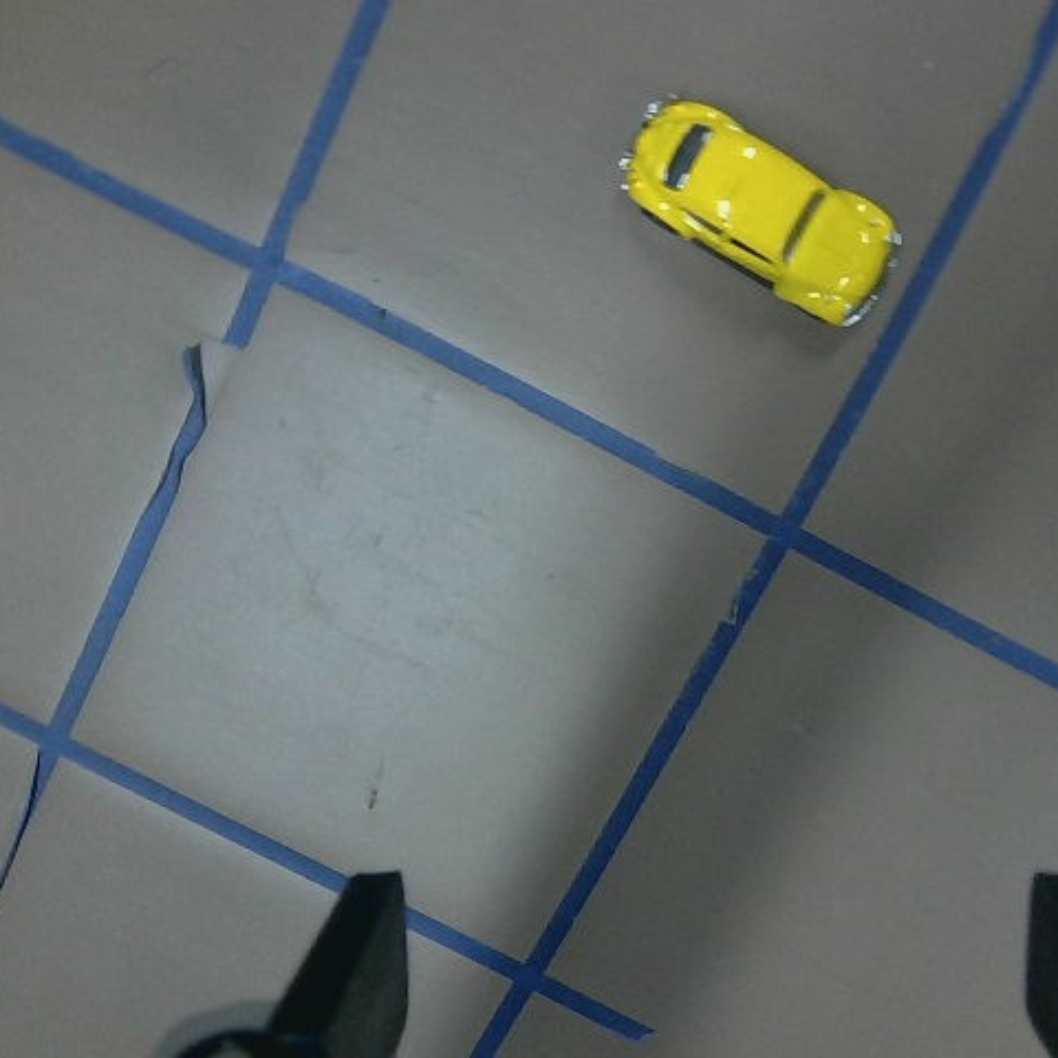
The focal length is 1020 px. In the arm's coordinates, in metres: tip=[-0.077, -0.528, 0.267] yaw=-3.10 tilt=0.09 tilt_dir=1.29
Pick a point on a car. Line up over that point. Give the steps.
Car: at (761, 210)
Spot straight below the gripper: (677, 549)
Offset right in the image ≈ 0.031 m
Offset up in the image ≈ 0.133 m
Image right, in the arm's axes = (cos(yaw), sin(yaw)) = (cos(-3.10), sin(-3.10)) = (-0.999, -0.042)
Image up, in the arm's axes = (-sin(yaw), cos(yaw)) = (0.042, -0.999)
Move = offset right × image right + offset up × image up = 0.031 × (-0.999, -0.042) + 0.133 × (0.042, -0.999) = (-0.025, -0.134) m
Target = tip + move = (-0.077, -0.528) + (-0.025, -0.134) = (-0.102, -0.662) m
Length of the move = √((-0.025)² + (-0.134)²) = 0.136 m
Already lined up (within 0.02 m)? 0.136 ≥ 0.02, so no
